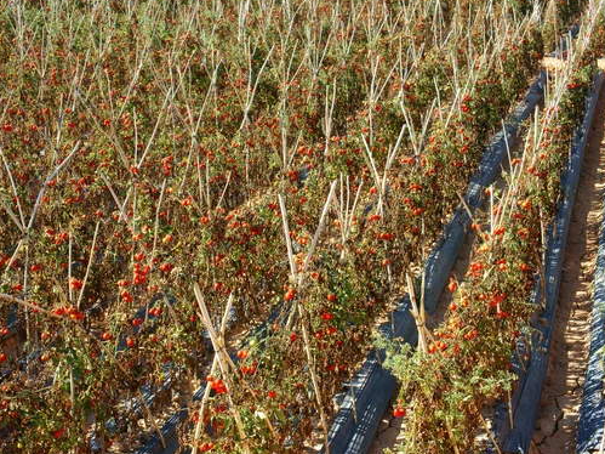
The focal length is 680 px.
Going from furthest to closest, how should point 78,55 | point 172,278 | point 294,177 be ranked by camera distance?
point 78,55 > point 294,177 > point 172,278

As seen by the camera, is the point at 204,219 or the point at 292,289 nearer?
the point at 292,289

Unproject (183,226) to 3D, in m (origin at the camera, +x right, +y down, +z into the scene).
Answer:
(-0.86, 0.00, 4.88)

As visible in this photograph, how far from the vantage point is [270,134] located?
616cm

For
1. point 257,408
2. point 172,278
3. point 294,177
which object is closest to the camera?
point 257,408

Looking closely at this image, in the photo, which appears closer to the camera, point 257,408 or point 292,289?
point 257,408

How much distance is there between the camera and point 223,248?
13.7ft

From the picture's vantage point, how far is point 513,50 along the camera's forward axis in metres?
8.01

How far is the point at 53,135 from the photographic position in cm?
670

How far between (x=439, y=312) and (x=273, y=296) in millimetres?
1300

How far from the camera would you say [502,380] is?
2897 mm

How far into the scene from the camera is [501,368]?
3.59 meters

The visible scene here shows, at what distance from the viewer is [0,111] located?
6.84 m

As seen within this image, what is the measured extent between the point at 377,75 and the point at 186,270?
16.4 feet

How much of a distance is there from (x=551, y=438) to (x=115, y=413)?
2.52m

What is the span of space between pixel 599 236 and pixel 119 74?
5605 millimetres

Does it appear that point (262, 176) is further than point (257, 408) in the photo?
Yes

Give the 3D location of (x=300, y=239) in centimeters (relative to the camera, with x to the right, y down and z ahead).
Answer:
(-1, 7, 399)

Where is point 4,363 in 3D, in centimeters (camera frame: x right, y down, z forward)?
(-187, 85, 425)

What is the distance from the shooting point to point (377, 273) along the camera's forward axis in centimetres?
432

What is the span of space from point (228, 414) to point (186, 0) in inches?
414

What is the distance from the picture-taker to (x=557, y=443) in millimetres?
4004

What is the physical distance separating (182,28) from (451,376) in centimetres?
770
